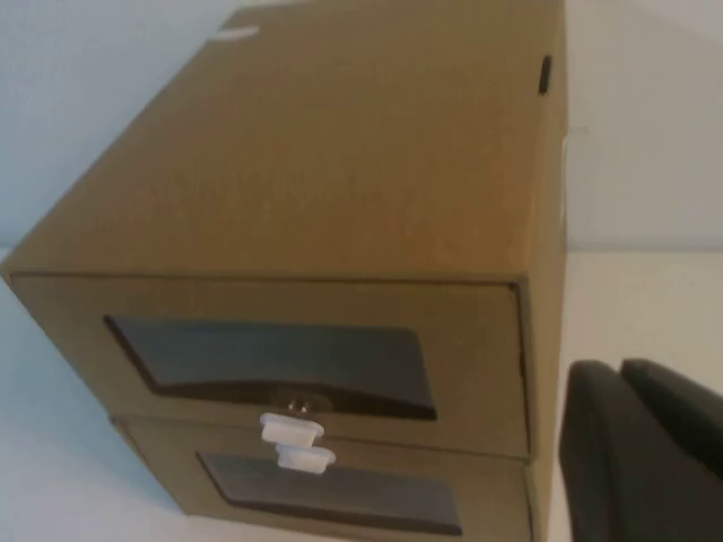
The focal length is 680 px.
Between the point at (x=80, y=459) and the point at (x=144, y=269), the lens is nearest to the point at (x=144, y=269).
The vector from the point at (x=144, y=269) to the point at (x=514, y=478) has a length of 234 millimetres.
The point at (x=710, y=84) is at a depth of 551 millimetres.
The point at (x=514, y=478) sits 391 millimetres from the camera.
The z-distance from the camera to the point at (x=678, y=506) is 73 millimetres.
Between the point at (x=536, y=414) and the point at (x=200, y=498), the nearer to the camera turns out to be the point at (x=536, y=414).
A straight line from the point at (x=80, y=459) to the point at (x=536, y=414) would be 433 millimetres long.
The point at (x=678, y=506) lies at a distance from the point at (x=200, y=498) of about 491 millimetres.
